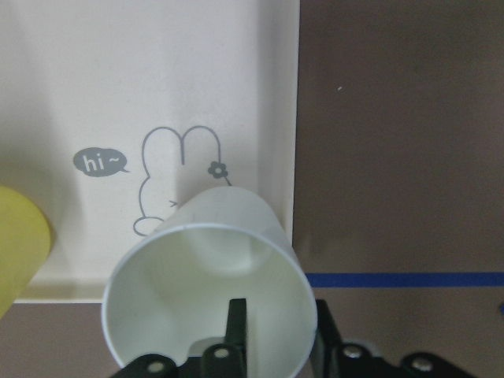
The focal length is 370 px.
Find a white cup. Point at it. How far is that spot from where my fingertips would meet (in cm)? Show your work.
Where the fingertips would meet: pixel (282, 321), depth ≈ 16.0 cm
White cup: pixel (223, 248), depth ≈ 20.6 cm
Forward = object depth − fingertip depth = 20.6 − 16.0 = 4.6 cm
Right of the fingertips ≈ -3.0 cm
Down from the fingertips ≈ -2.5 cm
Distance = √(forward² + right² + down²) = √(4.6² + (-3.0)² + (-2.5)²) = 6.0 cm
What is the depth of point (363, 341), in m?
0.24
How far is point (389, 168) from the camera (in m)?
0.20
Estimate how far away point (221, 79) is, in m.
0.18
